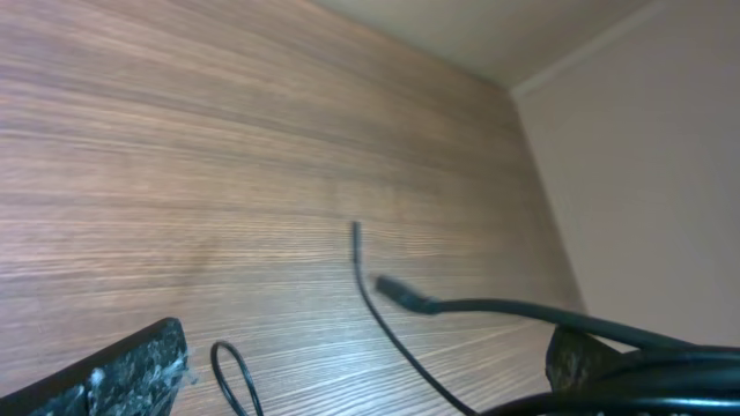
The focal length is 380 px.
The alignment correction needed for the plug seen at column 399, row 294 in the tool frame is 35 mm to the right and 222 mm down.
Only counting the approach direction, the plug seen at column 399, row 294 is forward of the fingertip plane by 295 mm.
